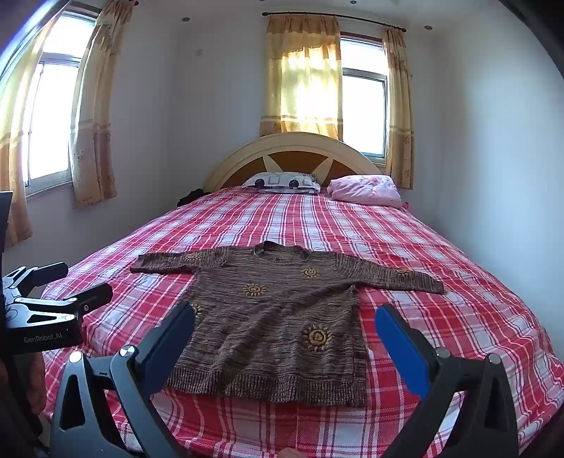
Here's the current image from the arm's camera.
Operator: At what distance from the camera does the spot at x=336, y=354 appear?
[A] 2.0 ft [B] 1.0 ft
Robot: [B] 1.0 ft
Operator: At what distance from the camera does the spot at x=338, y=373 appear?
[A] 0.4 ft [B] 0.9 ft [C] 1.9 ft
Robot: [B] 0.9 ft
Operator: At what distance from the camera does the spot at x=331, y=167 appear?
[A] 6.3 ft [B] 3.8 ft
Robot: [A] 6.3 ft
